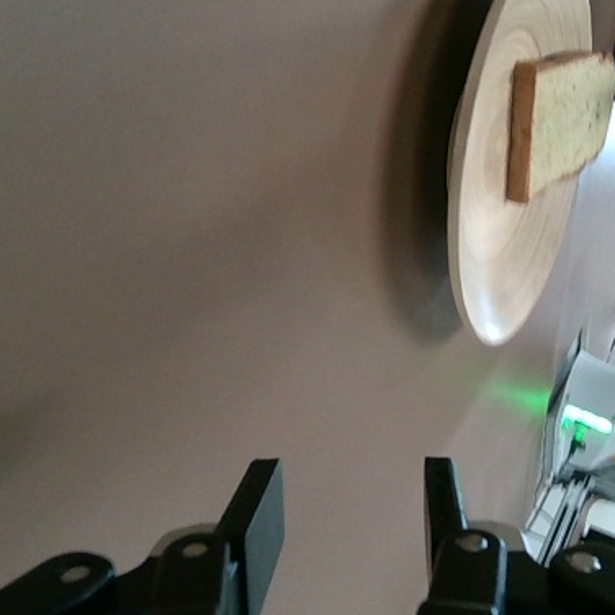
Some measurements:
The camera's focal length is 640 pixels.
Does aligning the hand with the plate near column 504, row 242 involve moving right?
yes
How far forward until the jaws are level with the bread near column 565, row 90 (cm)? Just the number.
36.3
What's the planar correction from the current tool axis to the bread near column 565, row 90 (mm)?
right 147 and up 163
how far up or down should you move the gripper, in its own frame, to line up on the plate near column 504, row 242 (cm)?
up 3.8
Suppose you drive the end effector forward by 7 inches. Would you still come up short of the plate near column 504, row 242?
yes
